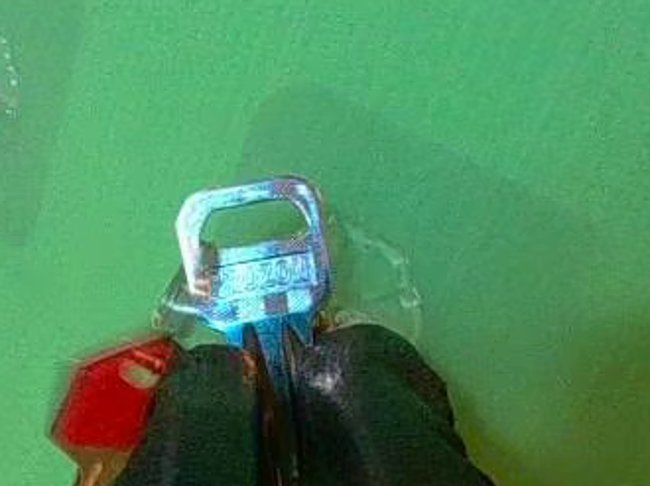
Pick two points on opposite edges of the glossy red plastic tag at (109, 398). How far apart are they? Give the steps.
True size ~ 1.8 cm
Edges: (85, 455), (133, 343)
Size in pixels = sqrt((133 - 85)**2 + (455 - 343)**2) = 122 px
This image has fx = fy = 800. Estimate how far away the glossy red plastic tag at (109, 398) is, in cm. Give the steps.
Distance from the camera = focal length * true size / size in pixels = 800 * 1.8 / 122 = 11.8 cm
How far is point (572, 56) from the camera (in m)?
0.089
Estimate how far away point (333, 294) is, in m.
0.117
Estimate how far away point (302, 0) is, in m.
0.115
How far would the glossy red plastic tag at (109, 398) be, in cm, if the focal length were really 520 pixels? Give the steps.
Distance from the camera = focal length * true size / size in pixels = 520 * 1.8 / 122 = 7.7 cm
